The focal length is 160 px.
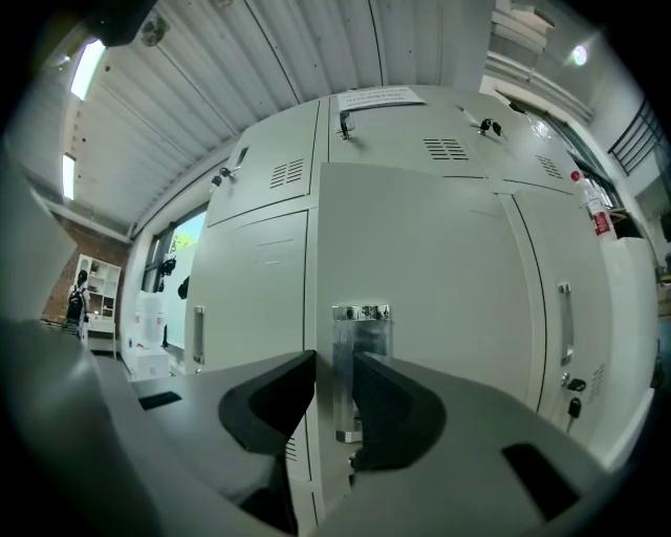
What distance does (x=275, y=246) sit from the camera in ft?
0.746

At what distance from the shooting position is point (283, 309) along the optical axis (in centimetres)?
19.9

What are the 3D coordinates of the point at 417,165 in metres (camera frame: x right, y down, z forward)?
(0.125, -0.165, 0.204)

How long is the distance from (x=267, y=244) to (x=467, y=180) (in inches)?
12.50

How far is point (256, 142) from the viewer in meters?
0.350

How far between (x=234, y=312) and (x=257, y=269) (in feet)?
0.258

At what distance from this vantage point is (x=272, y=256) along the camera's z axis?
0.224 meters

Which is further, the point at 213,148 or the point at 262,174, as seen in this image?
the point at 213,148

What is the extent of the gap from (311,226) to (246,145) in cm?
41.6

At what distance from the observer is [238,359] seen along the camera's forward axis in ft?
0.651

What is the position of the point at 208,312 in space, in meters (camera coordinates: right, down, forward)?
(-0.233, 0.073, 0.236)

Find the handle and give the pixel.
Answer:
(362, 327)

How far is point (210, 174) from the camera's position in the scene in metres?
1.280

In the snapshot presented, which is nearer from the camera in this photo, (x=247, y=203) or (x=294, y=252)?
(x=294, y=252)

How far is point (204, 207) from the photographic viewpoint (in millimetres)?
1651

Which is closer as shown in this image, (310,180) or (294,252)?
(294,252)

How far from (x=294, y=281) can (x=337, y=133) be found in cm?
31.1

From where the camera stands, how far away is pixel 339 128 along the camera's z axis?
0.273 m
